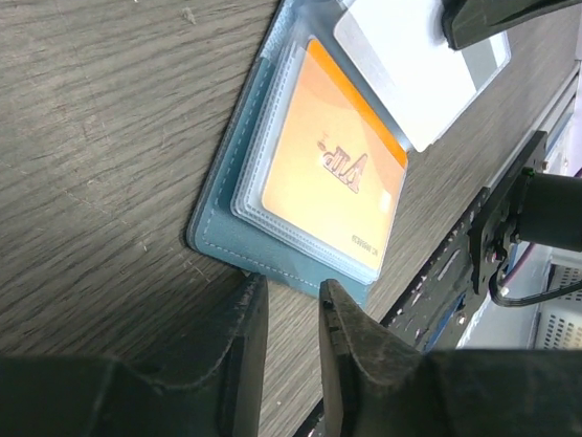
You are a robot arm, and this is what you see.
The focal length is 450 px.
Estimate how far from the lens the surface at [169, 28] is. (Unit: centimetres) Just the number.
10.8
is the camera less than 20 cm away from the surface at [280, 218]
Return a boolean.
True
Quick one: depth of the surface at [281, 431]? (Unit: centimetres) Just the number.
18.3
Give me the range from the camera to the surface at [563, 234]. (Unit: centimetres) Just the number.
36.4
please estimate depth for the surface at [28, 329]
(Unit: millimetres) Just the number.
95
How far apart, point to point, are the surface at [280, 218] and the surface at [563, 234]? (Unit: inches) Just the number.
12.7
